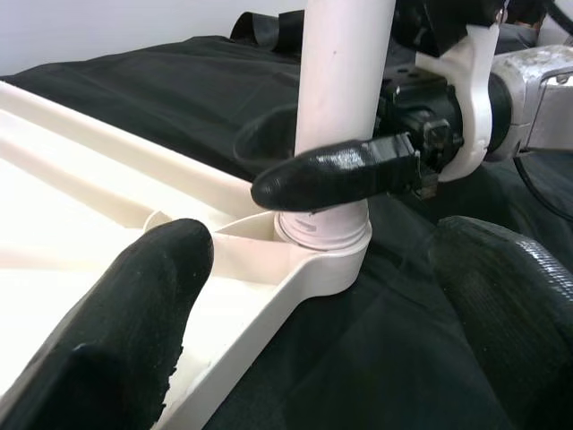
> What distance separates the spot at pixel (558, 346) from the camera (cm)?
6.0 centimetres.
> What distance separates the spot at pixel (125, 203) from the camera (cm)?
24.0 centimetres.
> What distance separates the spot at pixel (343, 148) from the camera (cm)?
15.8 centimetres.
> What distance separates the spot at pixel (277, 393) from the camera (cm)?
17.2 centimetres.
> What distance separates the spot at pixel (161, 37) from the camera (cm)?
55.2 centimetres.
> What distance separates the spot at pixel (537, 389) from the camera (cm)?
6.2 centimetres.
